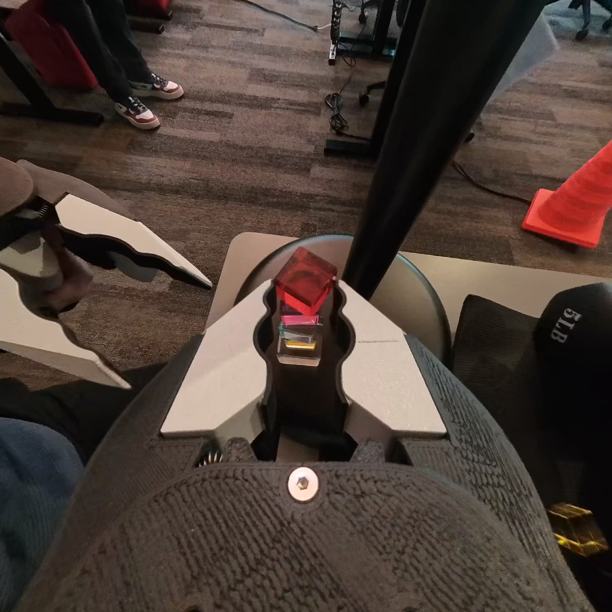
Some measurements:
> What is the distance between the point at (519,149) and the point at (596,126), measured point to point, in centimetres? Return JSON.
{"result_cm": 63.8}
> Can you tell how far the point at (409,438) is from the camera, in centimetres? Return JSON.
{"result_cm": 6.2}
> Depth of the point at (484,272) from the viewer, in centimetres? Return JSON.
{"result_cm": 33.8}
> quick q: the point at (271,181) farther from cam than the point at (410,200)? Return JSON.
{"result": true}
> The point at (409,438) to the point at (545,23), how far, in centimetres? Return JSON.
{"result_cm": 146.7}
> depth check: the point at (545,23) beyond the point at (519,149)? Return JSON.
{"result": false}
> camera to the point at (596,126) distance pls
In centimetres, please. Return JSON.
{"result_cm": 163.2}
